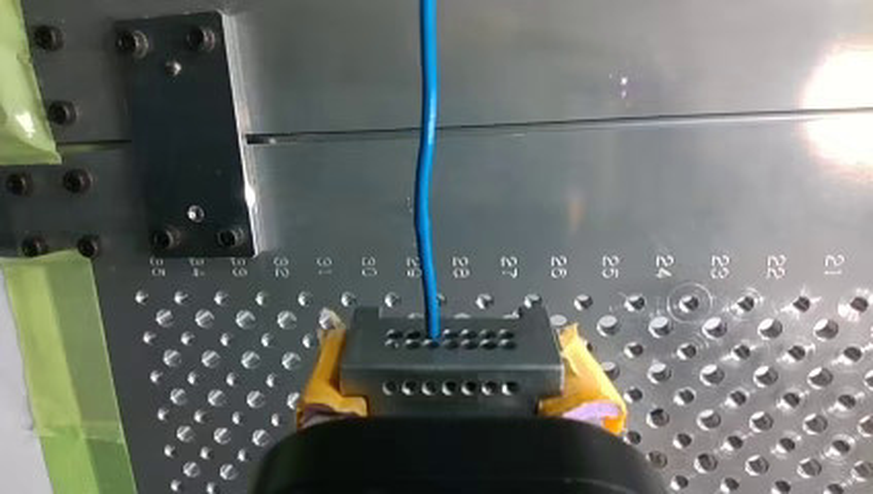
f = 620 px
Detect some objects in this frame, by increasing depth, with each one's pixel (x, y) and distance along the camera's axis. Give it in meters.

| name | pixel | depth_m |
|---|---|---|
| black bolt | [198, 38] | 0.246 |
| black bolt | [132, 42] | 0.251 |
| black metal plate | [182, 103] | 0.255 |
| black bolt | [48, 38] | 0.261 |
| black bolt | [229, 237] | 0.266 |
| black bolt | [62, 114] | 0.270 |
| black bolt | [163, 239] | 0.272 |
| green tape | [25, 134] | 0.274 |
| black bolt | [77, 182] | 0.278 |
| black bolt | [19, 184] | 0.282 |
| black bolt | [91, 245] | 0.285 |
| black bolt | [31, 245] | 0.290 |
| green tape | [54, 301] | 0.298 |

